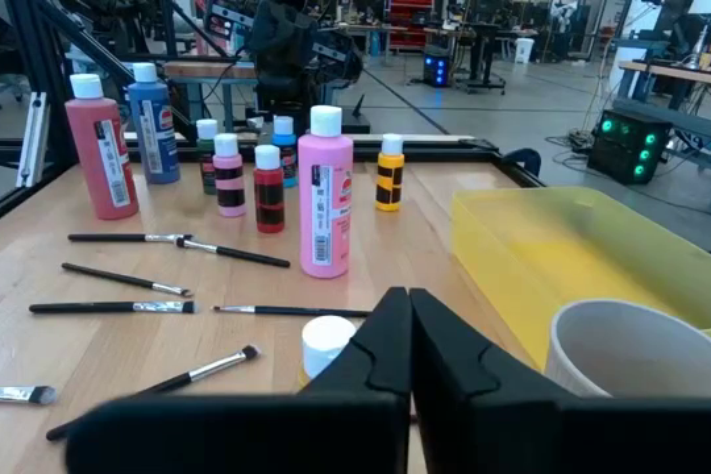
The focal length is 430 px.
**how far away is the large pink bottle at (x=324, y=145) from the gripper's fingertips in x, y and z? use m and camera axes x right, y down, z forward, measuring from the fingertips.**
(-0.050, -0.095, 0.258)

